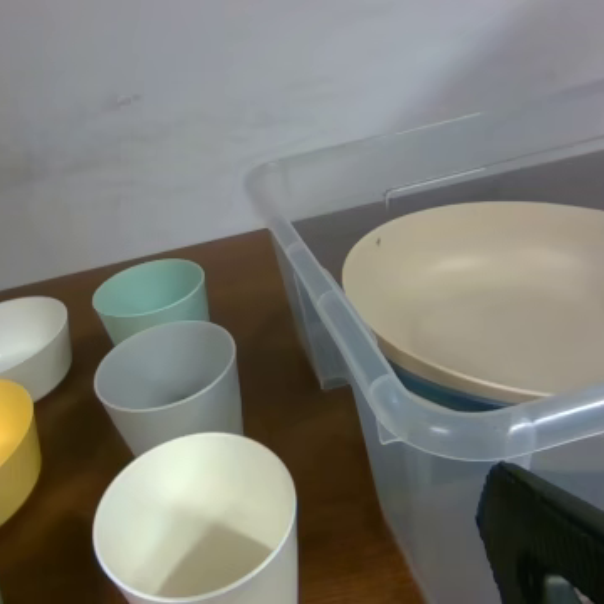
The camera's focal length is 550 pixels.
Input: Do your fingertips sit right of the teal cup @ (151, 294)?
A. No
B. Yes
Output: B
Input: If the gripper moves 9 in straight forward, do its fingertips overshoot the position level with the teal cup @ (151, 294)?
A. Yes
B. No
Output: B
